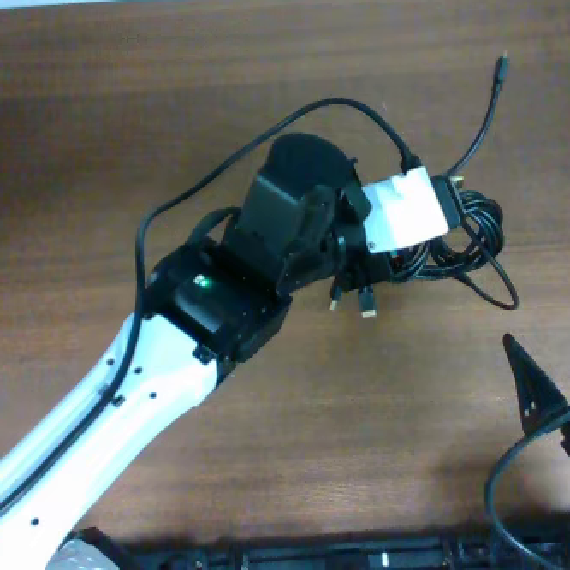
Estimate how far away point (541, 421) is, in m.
0.571
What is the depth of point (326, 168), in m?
0.511
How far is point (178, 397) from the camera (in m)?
0.473
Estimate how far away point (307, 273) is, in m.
0.569
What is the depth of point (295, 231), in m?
0.516
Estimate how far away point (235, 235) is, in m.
0.524
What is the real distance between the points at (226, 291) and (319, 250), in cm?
9.7
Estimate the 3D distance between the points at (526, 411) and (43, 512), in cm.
37.1
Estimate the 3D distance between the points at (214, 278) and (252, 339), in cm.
4.7
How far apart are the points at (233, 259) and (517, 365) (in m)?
0.248
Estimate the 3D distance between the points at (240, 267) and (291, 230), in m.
0.053
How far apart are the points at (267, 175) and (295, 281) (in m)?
0.101
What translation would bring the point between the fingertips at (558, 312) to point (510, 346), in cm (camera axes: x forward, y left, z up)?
-1.7, 4.3, -2.6
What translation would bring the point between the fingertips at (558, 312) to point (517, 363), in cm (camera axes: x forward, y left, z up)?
-1.3, 3.7, -4.0
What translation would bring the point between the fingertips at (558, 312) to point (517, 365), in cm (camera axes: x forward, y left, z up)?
-1.3, 3.7, -4.1
